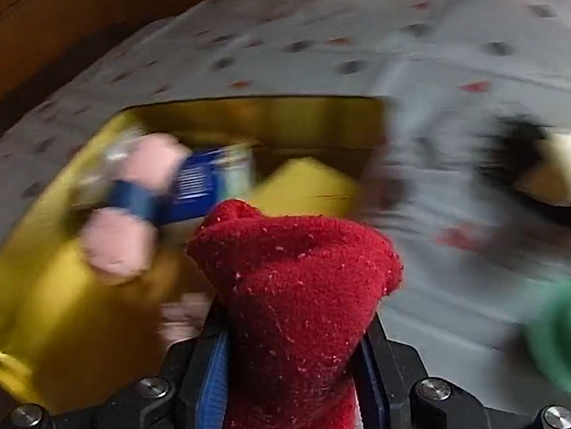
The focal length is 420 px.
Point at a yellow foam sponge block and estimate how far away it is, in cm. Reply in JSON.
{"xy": [302, 185], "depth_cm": 27.7}
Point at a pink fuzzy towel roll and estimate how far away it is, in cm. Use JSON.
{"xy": [119, 242], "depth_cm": 28.5}
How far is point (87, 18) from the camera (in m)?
0.928
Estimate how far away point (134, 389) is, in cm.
7.4
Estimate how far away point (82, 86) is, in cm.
63.0
